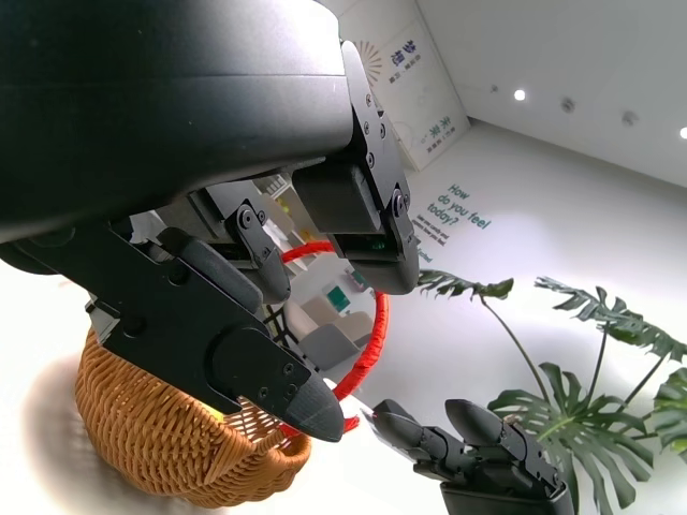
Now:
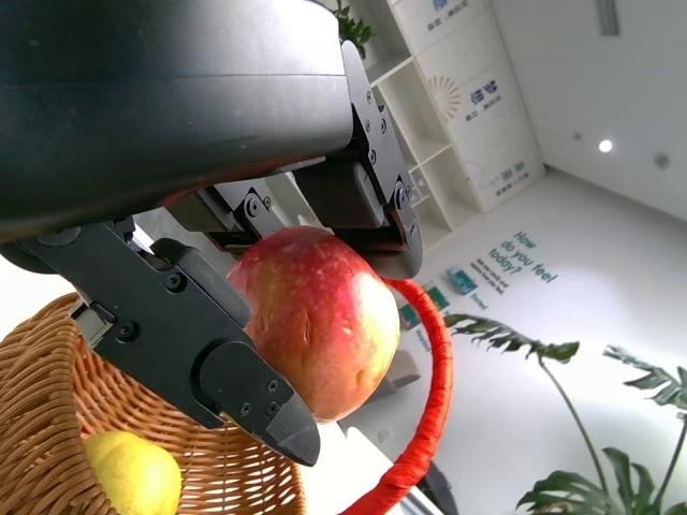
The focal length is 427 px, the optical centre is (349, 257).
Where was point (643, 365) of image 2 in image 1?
[567, 289]
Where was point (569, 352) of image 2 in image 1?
[506, 288]
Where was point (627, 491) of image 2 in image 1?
[561, 395]
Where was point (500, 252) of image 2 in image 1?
[438, 206]
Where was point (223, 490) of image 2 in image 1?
[243, 421]
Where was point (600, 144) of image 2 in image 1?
[515, 94]
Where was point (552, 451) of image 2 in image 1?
[502, 377]
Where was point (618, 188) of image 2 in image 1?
[535, 133]
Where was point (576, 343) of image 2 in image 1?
[511, 280]
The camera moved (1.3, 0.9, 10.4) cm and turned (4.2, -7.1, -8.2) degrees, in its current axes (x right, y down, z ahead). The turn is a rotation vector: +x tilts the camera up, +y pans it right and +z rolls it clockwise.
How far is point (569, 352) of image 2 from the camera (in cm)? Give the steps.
Match in image 1: (506, 288)
Lens distortion: small
With the camera's turn undone = (506, 288) rotated by (-4.2, 7.1, 8.2) degrees = (562, 350)
Shift in x = 562 - 569 = -7 px, too small to triangulate
Depth by eye ≈ 190.5 cm
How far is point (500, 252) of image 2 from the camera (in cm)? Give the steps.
Match in image 1: (438, 206)
Lens distortion: small
With the camera's turn undone = (438, 206) rotated by (-4.2, 7.1, 8.2) degrees = (499, 254)
Shift in y = 254 - 252 = 2 px, too small to triangulate
Depth by eye ≈ 360.5 cm
